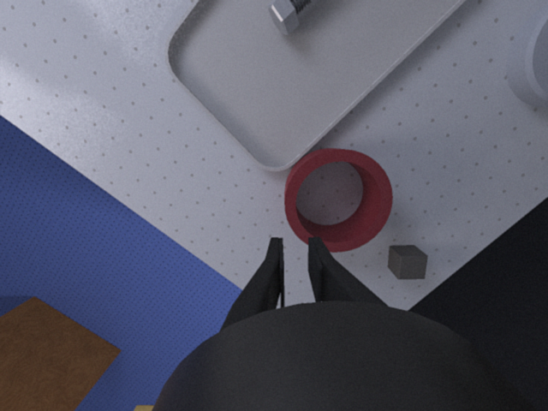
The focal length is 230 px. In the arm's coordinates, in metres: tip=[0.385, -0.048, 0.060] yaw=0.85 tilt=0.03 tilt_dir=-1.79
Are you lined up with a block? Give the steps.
Block: pixel (407, 262)
Going straight down, the gripper lands at: (291, 216)
Error right in the image ≈ 0.122 m
Error up in the image ≈ -0.058 m
Image right, in the arm's axes = (cos(yaw), sin(yaw)) = (cos(0.85), sin(0.85)) = (0.660, 0.751)
Image up, in the arm's axes = (-sin(yaw), cos(yaw)) = (-0.751, 0.660)
Move = error right · image right + error up · image up = 0.122 · (0.660, 0.751) + (-0.058) · (-0.751, 0.660) = (0.124, 0.053) m
New position = tip + move = (0.385, -0.048) + (0.124, 0.053) = (0.509, 0.005) m
Length of the move = √(0.124² + 0.053²) = 0.135 m
Lined up (within 0.02 m)? 0.135 ≥ 0.02, so no
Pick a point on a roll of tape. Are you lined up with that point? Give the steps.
Roll of tape: pixel (363, 216)
Going straight down, the gripper lands at: (291, 216)
Error right in the image ≈ 0.074 m
Error up in the image ≈ -0.007 m
Image right, in the arm's axes = (cos(yaw), sin(yaw)) = (cos(0.85), sin(0.85)) = (0.660, 0.751)
Image up, in the arm's axes = (-sin(yaw), cos(yaw)) = (-0.751, 0.660)
Move = error right · image right + error up · image up = 0.074 · (0.660, 0.751) + (-0.007) · (-0.751, 0.660) = (0.054, 0.051) m
New position = tip + move = (0.385, -0.048) + (0.054, 0.051) = (0.439, 0.003) m
Length of the move = √(0.054² + 0.051²) = 0.074 m
Lined up (within 0.02 m)? 0.074 ≥ 0.02, so no
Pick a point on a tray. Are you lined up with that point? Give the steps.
Tray: pixel (294, 70)
Going straight down, the gripper lands at: (291, 216)
Error right in the image ≈ 0.004 m
Error up in the image ≈ 0.134 m
Image right, in the arm's axes = (cos(yaw), sin(yaw)) = (cos(0.85), sin(0.85)) = (0.660, 0.751)
Image up, in the arm's axes = (-sin(yaw), cos(yaw)) = (-0.751, 0.660)
Move = error right · image right + error up · image up = 0.004 · (0.660, 0.751) + 0.134 · (-0.751, 0.660) = (-0.098, 0.091) m
New position = tip + move = (0.385, -0.048) + (-0.098, 0.091) = (0.287, 0.043) m
Length of the move = √((-0.098)² + 0.091²) = 0.134 m
Lined up (within 0.02 m)? 0.134 ≥ 0.02, so no
